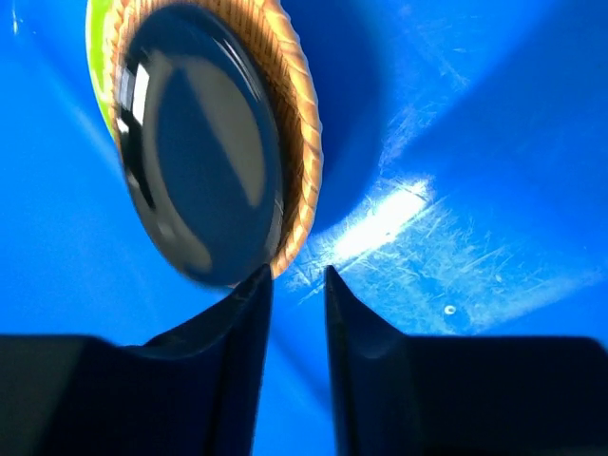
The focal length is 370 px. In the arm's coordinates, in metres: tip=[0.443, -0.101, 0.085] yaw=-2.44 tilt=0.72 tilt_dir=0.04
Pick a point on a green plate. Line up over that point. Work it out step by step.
Green plate: at (96, 77)
Going straight down, the gripper lands at: (370, 219)
Error right in the picture: about -0.171 m
Error up in the picture: about 0.064 m
Picture right, in the arm's axes = (cos(yaw), sin(yaw)) = (cos(-2.44), sin(-2.44)) = (-0.764, -0.645)
Picture up, in the arm's axes = (-sin(yaw), cos(yaw)) = (0.645, -0.764)
Move = error right * picture right + error up * picture up = -0.171 * (-0.764, -0.645) + 0.064 * (0.645, -0.764) = (0.172, 0.061) m
Goal = tip + move = (0.443, -0.101) + (0.172, 0.061) = (0.615, -0.040) m
Length of the move = sqrt(0.172^2 + 0.061^2) = 0.182 m
Lined up already (within 0.02 m)? 0.182 >= 0.02, so no
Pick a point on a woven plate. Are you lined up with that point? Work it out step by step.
Woven plate: at (299, 142)
Going straight down, the gripper lands at: (370, 219)
Error right in the picture: about -0.012 m
Error up in the picture: about 0.046 m
Picture right, in the arm's axes = (cos(yaw), sin(yaw)) = (cos(-2.44), sin(-2.44)) = (-0.764, -0.645)
Picture up, in the arm's axes = (-sin(yaw), cos(yaw)) = (0.645, -0.764)
Move = error right * picture right + error up * picture up = -0.012 * (-0.764, -0.645) + 0.046 * (0.645, -0.764) = (0.039, -0.027) m
Goal = tip + move = (0.443, -0.101) + (0.039, -0.027) = (0.482, -0.128) m
Length of the move = sqrt(0.039^2 + (-0.027)^2) = 0.047 m
Lined up (within 0.02 m)? 0.047 >= 0.02, so no
